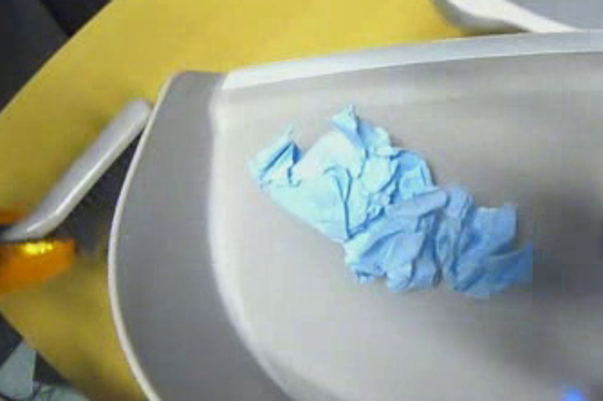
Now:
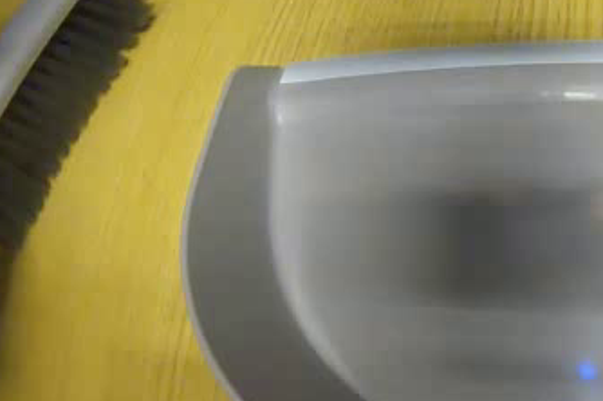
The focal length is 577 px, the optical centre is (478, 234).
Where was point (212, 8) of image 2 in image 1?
hidden
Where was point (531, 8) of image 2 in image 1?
hidden
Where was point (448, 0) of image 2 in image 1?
hidden
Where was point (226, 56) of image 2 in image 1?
hidden
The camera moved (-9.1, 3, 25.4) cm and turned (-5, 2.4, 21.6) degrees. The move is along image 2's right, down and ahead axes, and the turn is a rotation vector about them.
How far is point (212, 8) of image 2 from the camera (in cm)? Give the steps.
In image 1: hidden, so can't triangulate
Depth by eye ≈ 24.3 cm
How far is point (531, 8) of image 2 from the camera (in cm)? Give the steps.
In image 1: hidden, so can't triangulate
Depth by eye ≈ 21.7 cm
